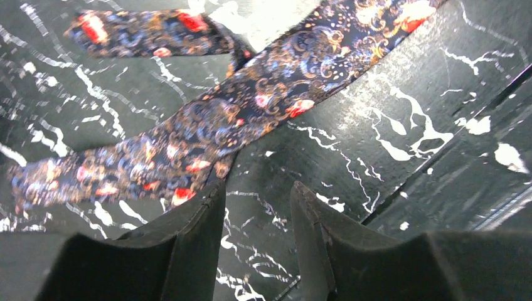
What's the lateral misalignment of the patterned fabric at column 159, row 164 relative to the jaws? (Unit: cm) 8.2 centimeters to the left.
